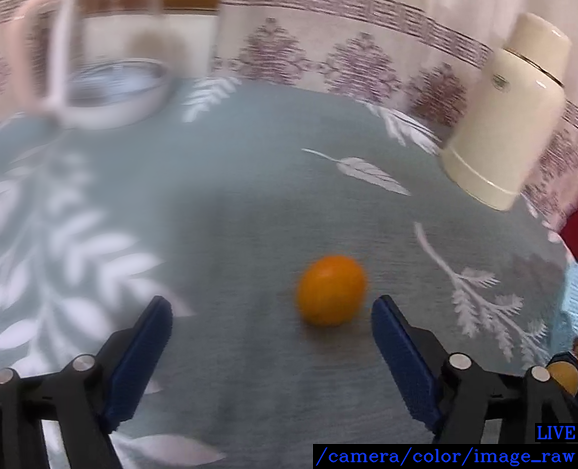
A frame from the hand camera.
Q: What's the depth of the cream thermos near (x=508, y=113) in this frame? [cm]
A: Approximately 26.2 cm
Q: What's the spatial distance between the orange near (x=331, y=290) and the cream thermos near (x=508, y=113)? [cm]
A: Approximately 29.7 cm
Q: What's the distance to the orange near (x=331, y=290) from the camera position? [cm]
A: Approximately 16.0 cm
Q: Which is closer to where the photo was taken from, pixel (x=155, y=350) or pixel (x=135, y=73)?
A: Pixel (x=155, y=350)
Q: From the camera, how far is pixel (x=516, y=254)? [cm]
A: Approximately 26.3 cm
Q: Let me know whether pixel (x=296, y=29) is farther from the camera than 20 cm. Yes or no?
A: Yes
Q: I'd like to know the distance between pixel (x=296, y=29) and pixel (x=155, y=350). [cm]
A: Approximately 48.8 cm
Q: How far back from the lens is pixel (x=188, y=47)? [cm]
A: Approximately 43.3 cm
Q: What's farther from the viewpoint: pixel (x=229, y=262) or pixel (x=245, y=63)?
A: Pixel (x=245, y=63)
